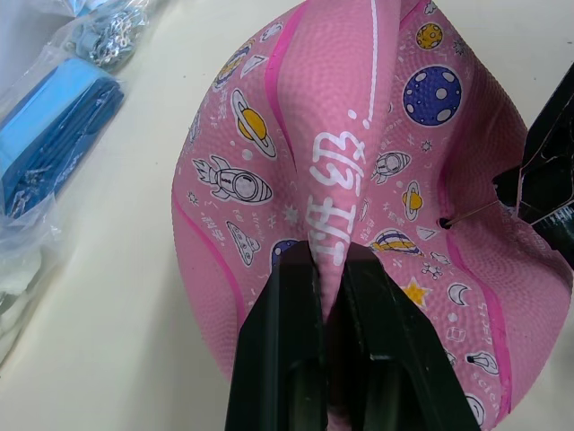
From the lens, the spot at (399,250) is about 0.143 meters away.
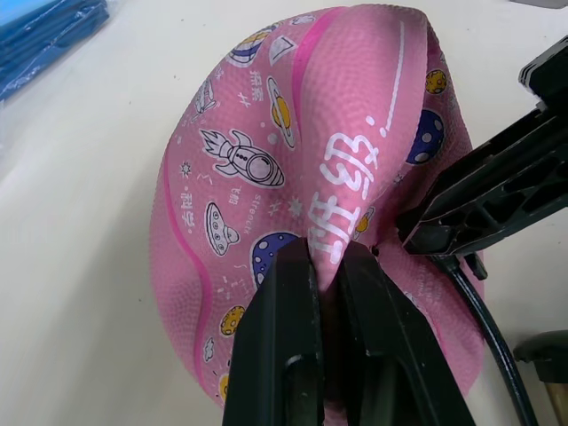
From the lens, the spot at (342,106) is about 0.082 meters away.
